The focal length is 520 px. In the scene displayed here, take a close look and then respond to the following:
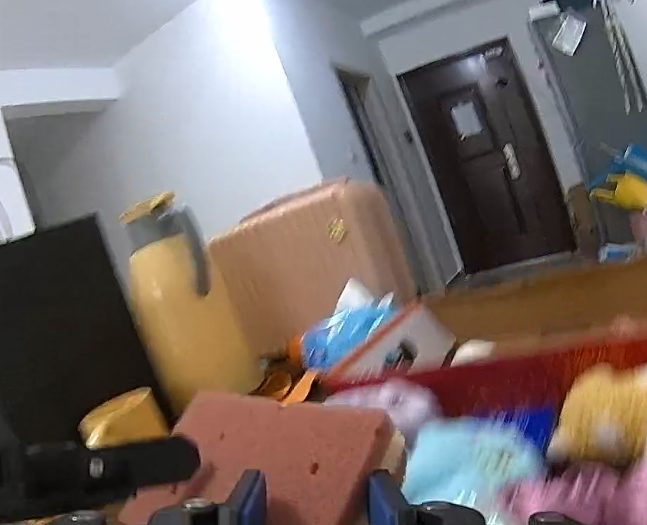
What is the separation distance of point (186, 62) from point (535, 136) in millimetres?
3093

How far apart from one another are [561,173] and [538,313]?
4.466 m

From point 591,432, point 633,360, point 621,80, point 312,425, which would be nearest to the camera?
point 312,425

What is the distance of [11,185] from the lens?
9.033ft

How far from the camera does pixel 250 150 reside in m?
3.261

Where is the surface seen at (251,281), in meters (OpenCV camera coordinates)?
(-0.116, 0.029, 0.838)

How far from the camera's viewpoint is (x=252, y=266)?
83.2 centimetres

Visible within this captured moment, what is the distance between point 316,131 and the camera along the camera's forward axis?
3237 millimetres

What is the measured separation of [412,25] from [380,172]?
1809mm

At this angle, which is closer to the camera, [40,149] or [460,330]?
[460,330]

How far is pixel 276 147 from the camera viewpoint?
3.185 metres

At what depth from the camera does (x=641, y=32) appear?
6.871ft

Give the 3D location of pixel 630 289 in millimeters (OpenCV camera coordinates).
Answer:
(319, 15, 478)

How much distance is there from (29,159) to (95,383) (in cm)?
432.5

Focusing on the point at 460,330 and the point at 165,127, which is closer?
the point at 460,330

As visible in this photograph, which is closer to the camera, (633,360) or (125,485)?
(125,485)

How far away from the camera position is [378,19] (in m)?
4.627

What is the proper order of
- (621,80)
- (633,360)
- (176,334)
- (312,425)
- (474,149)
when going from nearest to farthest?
(312,425)
(633,360)
(176,334)
(621,80)
(474,149)

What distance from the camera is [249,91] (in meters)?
3.187

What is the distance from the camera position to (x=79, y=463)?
20.4 cm

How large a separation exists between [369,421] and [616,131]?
322.4cm

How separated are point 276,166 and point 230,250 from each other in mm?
2440

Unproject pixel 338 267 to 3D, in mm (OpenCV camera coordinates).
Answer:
(23, 7, 771)
